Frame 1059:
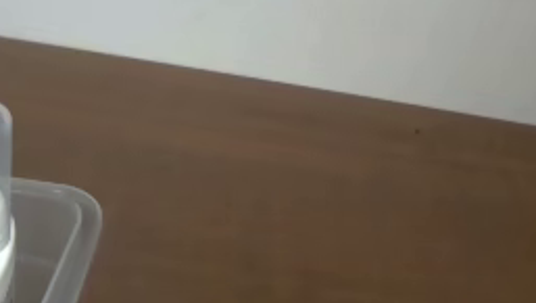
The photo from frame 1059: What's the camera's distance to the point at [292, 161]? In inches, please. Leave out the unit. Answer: 19.7
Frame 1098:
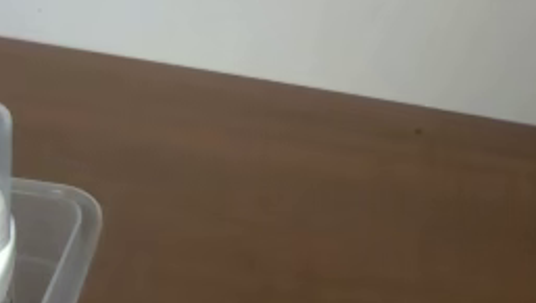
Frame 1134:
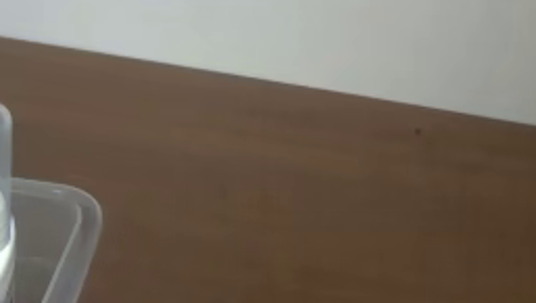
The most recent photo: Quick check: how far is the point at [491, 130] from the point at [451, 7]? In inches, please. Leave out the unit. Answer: 4.5
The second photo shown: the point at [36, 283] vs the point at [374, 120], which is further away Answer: point at [374, 120]
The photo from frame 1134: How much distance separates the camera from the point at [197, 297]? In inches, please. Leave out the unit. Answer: 14.2
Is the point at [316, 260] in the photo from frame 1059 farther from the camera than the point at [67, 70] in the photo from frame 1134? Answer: No
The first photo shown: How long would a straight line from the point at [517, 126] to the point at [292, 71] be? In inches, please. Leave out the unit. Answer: 8.4
